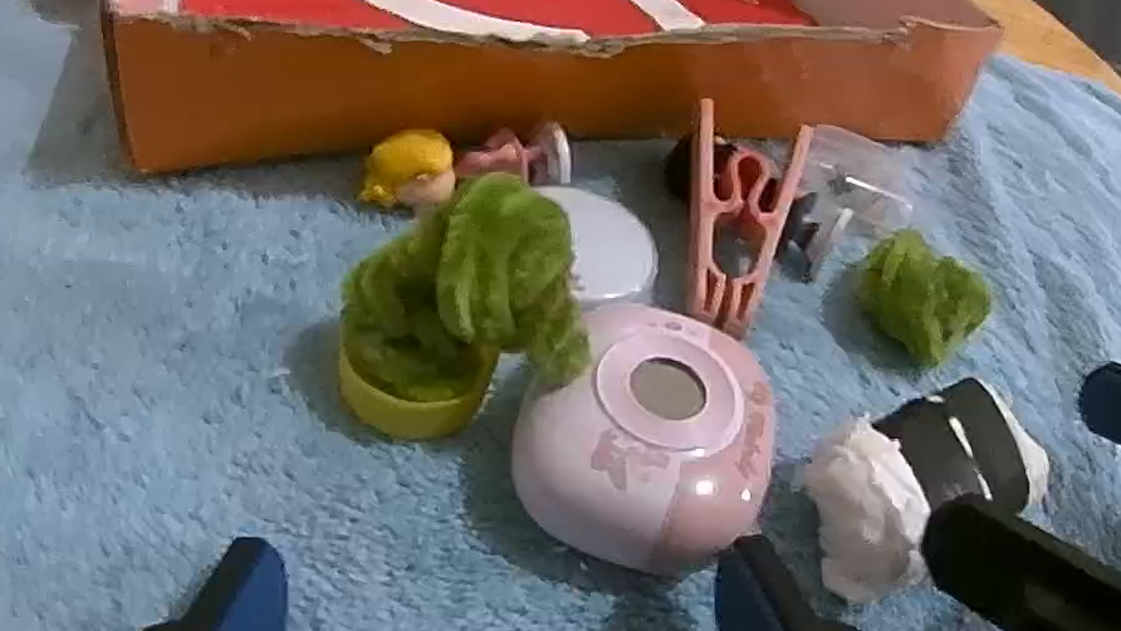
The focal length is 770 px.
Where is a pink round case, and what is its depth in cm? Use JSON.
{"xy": [646, 441], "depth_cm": 11.6}
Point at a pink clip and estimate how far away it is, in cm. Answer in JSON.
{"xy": [740, 221], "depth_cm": 17.7}
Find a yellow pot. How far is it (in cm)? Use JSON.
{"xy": [412, 407], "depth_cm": 13.1}
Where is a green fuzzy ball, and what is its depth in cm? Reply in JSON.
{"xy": [923, 297], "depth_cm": 16.5}
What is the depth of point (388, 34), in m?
0.15
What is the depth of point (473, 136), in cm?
18.8
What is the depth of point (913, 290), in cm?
16.8
